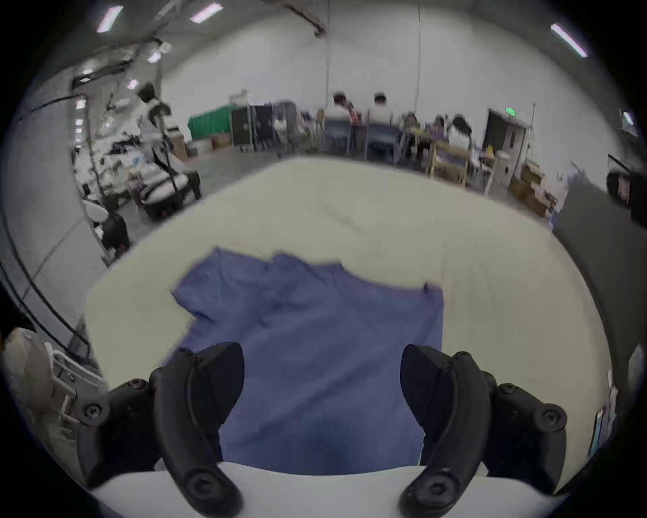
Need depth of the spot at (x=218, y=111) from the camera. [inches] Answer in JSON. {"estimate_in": 210}
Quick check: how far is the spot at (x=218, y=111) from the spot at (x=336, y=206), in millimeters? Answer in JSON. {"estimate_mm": 8597}
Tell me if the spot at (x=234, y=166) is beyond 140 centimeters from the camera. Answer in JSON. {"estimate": true}
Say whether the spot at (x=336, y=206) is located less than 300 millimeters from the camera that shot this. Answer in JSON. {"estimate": false}
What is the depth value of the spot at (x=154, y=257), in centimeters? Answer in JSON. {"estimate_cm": 39}
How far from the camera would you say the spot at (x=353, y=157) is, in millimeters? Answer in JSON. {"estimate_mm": 3244}
